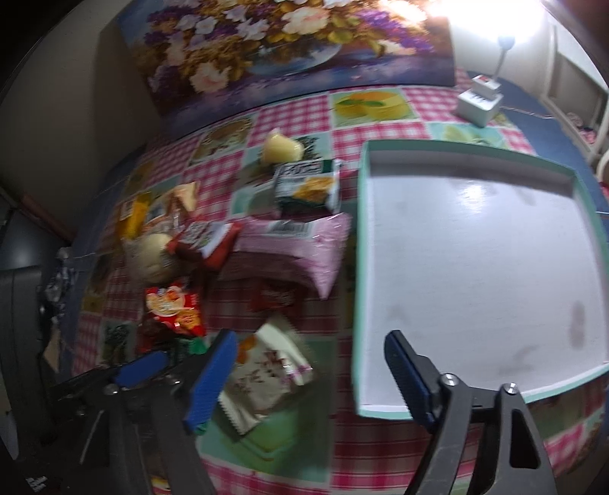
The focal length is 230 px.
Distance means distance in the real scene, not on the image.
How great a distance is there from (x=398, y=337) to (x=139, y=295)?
0.987 ft

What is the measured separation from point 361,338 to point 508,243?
0.159 m

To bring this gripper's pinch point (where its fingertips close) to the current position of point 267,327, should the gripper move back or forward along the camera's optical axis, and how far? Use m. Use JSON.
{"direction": "forward", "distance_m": 0.042}

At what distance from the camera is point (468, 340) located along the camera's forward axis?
0.137 meters

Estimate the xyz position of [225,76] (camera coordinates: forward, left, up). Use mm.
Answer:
(295, 150, 344)

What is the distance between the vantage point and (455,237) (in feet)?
0.551

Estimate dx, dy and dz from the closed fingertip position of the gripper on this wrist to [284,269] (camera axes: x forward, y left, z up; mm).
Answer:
(37, 18, 36)

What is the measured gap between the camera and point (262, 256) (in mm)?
173

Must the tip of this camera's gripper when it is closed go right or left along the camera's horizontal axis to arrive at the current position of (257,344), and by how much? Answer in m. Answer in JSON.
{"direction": "left", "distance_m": 0.038}

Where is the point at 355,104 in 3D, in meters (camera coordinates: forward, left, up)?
(0.278, -0.069, 0.241)

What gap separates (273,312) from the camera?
0.183 metres

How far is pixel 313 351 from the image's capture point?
0.169 m

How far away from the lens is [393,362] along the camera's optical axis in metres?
0.096

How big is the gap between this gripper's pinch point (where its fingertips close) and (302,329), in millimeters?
50

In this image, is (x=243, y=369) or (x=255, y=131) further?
(x=255, y=131)

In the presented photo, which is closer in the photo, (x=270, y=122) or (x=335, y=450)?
(x=335, y=450)

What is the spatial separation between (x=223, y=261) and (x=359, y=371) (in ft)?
0.466

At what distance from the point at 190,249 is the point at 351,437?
0.205 metres

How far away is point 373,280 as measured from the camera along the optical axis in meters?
0.175

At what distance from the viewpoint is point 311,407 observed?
0.151 m

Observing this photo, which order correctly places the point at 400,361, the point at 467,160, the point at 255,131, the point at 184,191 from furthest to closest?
the point at 255,131, the point at 184,191, the point at 467,160, the point at 400,361

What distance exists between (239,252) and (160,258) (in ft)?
0.343

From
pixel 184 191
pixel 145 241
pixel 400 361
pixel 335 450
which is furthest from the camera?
pixel 184 191

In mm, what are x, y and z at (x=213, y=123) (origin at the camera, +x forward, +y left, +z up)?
(373, 189, 287)

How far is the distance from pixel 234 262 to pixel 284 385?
0.105m

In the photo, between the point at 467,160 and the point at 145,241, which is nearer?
the point at 467,160

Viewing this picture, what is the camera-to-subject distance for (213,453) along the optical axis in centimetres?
14.4
